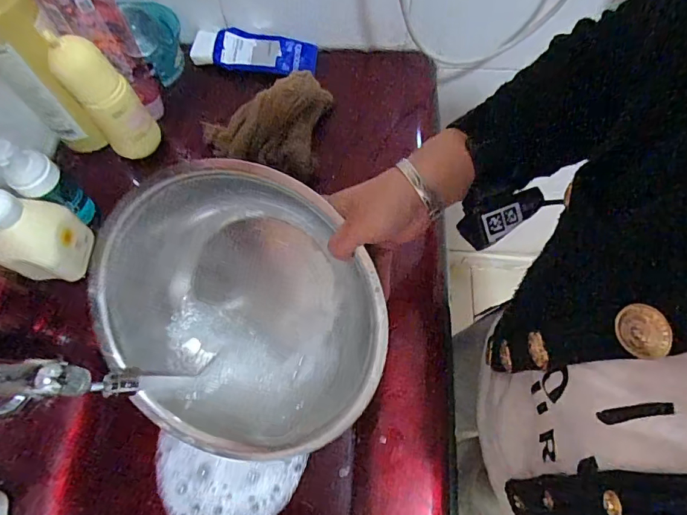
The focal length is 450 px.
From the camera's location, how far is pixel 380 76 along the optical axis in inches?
25.49

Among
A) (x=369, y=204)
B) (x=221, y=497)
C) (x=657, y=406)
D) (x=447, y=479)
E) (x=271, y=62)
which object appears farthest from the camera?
(x=271, y=62)

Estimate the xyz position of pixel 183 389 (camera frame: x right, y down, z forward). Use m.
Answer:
(-0.171, 0.141, 0.476)

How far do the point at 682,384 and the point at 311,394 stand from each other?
331 millimetres

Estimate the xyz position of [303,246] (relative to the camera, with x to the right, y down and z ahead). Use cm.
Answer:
(-4.3, -1.1, 47.9)

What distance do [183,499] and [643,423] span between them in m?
0.49

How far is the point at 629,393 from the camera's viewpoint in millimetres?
218

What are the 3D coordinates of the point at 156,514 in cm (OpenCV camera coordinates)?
(-20.9, 28.7, 49.8)

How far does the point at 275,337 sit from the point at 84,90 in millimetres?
330

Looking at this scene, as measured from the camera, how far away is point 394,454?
0.45 m

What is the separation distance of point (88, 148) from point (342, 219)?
390mm

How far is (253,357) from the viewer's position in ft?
1.62

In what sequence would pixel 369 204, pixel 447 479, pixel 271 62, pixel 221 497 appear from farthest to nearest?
pixel 271 62 > pixel 221 497 > pixel 447 479 > pixel 369 204

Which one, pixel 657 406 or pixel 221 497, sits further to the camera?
pixel 221 497

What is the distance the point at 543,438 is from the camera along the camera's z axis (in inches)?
13.01

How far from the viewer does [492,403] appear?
43.2 cm

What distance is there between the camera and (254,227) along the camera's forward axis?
1.581ft

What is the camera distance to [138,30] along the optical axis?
0.58 m

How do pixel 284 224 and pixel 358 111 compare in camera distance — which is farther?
pixel 358 111

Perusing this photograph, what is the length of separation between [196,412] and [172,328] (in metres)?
0.10

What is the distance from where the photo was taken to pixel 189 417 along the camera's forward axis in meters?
0.47

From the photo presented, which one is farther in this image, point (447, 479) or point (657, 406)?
point (447, 479)

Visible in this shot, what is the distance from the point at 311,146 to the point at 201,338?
0.26m
